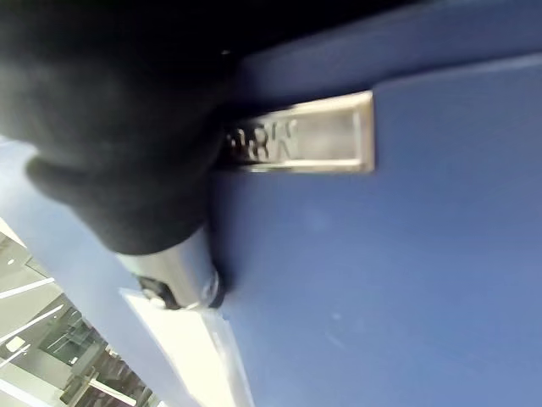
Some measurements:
[request] Depth reading at pixel 345,277? I need it in cm. Number only.
[reply] 7.9
[request] From the camera, how far is the silver metal plate @ 304,136? I need it in cm. Number only.
[reply] 6.9
[request] distance camera pixel 523,393
I need it in cm. Number only.
[reply] 6.8
